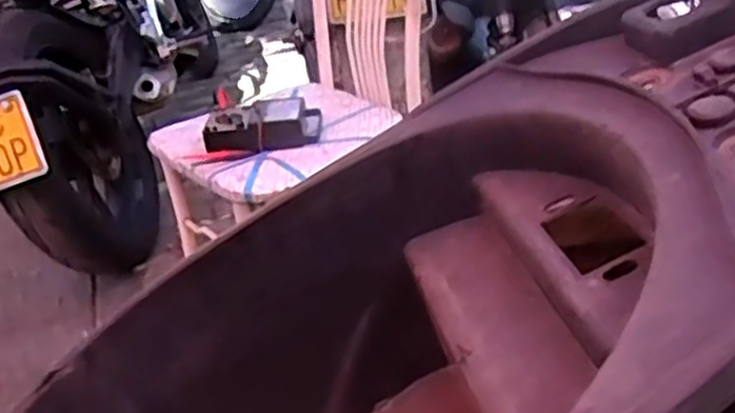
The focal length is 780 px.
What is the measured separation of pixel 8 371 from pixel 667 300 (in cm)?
159.1

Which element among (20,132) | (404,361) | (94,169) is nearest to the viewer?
(404,361)

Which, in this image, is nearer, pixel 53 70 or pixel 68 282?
pixel 53 70

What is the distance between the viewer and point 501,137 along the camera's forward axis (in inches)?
15.68

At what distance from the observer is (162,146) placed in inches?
54.97

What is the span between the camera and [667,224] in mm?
274

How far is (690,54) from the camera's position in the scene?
0.377m

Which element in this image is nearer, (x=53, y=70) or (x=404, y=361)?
(x=404, y=361)

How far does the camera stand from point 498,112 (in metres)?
0.394

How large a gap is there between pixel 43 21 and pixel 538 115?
1638 mm

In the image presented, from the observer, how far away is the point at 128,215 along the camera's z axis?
1.951 m

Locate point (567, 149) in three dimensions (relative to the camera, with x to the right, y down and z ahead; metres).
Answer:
(0.095, -0.027, 0.373)

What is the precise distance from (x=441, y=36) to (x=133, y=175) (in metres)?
0.860

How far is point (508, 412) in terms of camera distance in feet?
1.090

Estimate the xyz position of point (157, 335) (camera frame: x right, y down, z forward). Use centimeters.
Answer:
(-13.3, 8.2, 49.3)

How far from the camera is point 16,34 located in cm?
160.5

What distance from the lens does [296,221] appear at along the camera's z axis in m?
0.470

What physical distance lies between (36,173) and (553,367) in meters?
1.337

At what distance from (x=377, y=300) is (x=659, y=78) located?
225 mm

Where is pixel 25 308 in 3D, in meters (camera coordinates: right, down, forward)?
(-0.787, 0.234, 1.794)

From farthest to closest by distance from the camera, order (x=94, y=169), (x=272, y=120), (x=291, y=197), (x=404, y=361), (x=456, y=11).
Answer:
(x=456, y=11), (x=94, y=169), (x=272, y=120), (x=404, y=361), (x=291, y=197)

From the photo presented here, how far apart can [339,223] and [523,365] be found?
0.548ft

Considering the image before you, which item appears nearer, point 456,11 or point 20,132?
point 20,132
